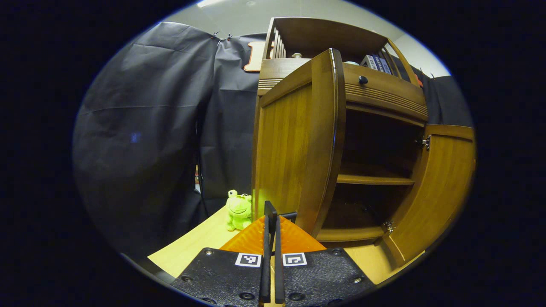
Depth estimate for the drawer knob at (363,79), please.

21.5 cm.

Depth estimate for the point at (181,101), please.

45.7 cm.

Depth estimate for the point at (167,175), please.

45.1 cm.

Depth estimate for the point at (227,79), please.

62.0 cm.

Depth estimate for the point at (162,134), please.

40.8 cm.

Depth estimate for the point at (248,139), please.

68.3 cm.

